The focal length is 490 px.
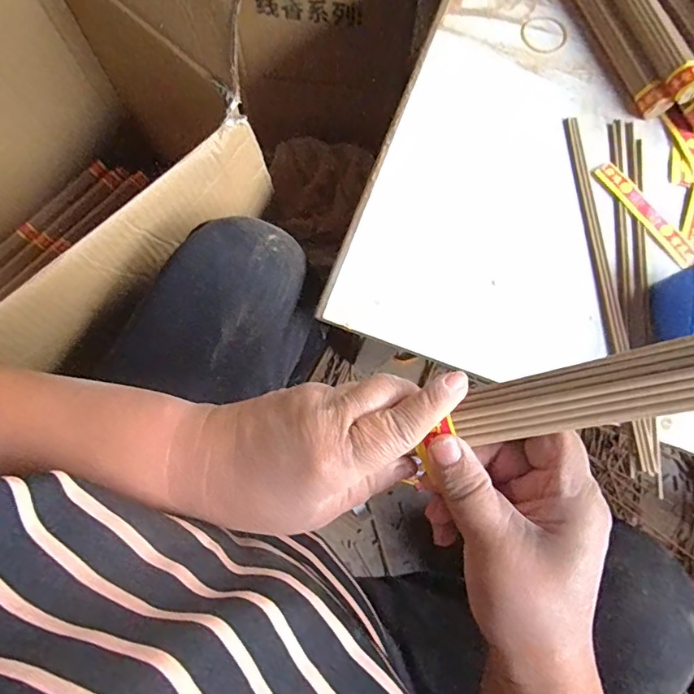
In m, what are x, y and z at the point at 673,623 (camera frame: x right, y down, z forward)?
(0.217, 0.184, 0.330)

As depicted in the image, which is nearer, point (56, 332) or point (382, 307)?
point (382, 307)

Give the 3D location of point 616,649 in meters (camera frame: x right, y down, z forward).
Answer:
(0.177, 0.199, 0.327)

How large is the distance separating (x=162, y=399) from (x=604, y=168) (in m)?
0.43

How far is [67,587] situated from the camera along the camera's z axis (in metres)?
0.17

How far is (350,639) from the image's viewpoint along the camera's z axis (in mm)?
212

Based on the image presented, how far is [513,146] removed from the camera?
458mm

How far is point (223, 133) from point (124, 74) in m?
0.36

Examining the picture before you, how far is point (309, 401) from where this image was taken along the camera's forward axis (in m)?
0.22

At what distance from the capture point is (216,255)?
1.269 feet

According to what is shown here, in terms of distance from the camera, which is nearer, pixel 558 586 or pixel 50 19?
pixel 558 586

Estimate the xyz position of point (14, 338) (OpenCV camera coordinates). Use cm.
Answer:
(-29.6, -0.8, 43.4)

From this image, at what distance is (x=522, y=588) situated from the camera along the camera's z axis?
197mm

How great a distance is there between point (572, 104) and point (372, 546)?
640 mm

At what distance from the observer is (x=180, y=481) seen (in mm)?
220

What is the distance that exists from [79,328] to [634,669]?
522mm

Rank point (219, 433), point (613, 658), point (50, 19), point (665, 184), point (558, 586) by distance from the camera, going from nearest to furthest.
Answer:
point (558, 586)
point (219, 433)
point (613, 658)
point (665, 184)
point (50, 19)

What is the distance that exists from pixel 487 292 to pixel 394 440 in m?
0.24

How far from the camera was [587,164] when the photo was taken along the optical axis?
0.45 meters

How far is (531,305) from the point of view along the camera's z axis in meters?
0.40

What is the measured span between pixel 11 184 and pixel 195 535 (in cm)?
72.6

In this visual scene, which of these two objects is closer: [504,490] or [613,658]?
[504,490]

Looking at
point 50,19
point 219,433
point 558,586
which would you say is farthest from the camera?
point 50,19
